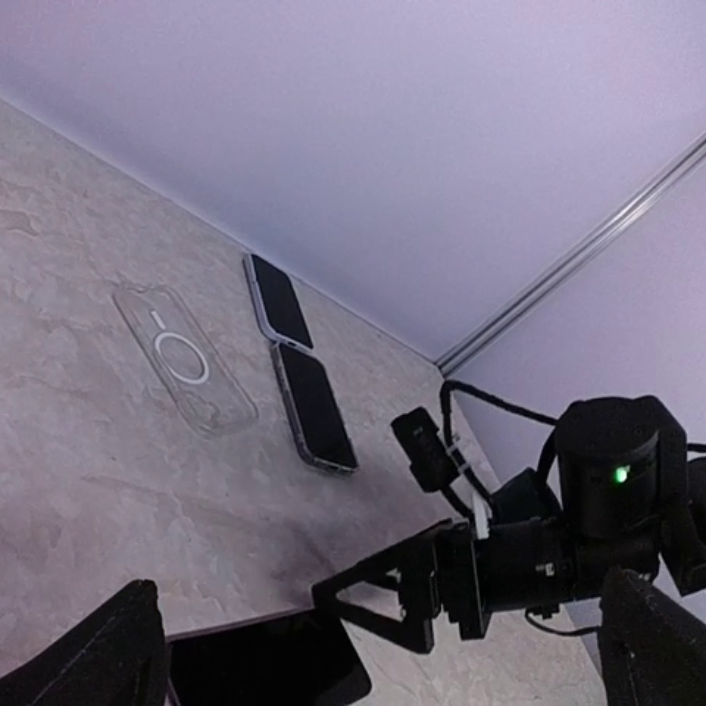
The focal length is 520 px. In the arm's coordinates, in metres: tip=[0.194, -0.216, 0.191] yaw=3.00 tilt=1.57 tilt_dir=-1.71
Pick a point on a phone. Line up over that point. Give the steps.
Phone: pixel (322, 441)
Going straight down, the gripper lands: below the image
Error right in the image ~ 0.110 m
Error up in the image ~ 0.335 m
Image right, in the arm's axes = (cos(yaw), sin(yaw)) = (cos(3.00), sin(3.00)) = (-0.990, 0.141)
Image up, in the arm's axes = (-sin(yaw), cos(yaw)) = (-0.141, -0.990)
Move = error right * image right + error up * image up = 0.110 * (-0.990, 0.141) + 0.335 * (-0.141, -0.990) = (-0.156, -0.316) m
Target = tip + move = (0.194, -0.216) + (-0.156, -0.316) = (0.038, -0.532) m
Length of the move = sqrt((-0.156)**2 + (-0.316)**2) = 0.352 m
Already lined up (within 0.02 m)? 0.352 >= 0.02, so no
